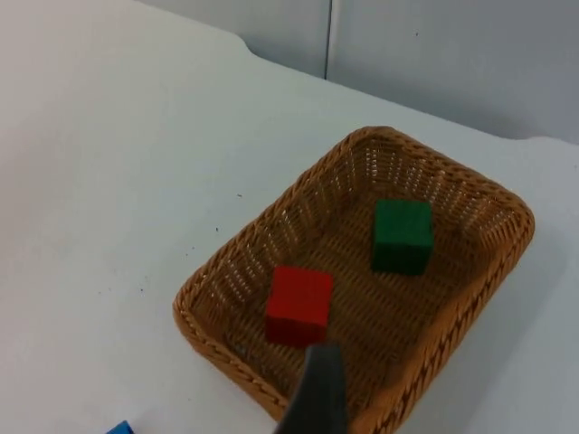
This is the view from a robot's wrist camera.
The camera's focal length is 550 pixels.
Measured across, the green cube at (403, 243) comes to 5.0 centimeters.
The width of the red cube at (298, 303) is 5.0 centimeters.
